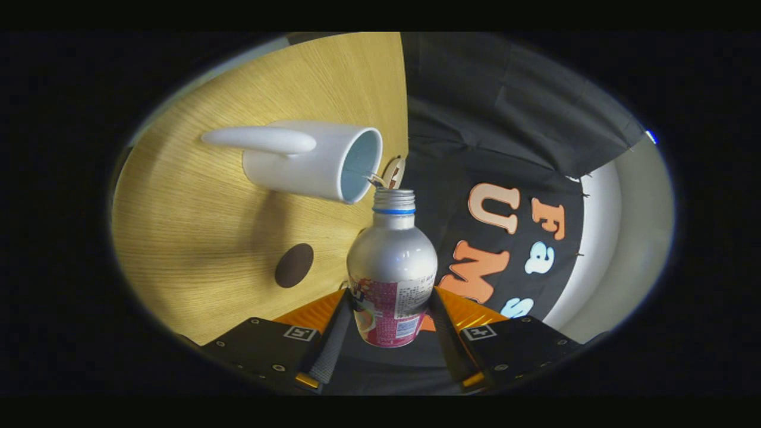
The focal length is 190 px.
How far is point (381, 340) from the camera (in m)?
0.123
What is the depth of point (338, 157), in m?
0.089
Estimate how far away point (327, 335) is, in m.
0.078
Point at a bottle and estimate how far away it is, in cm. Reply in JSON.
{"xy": [392, 262], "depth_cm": 10.6}
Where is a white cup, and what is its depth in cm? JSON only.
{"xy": [310, 158], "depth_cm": 9.1}
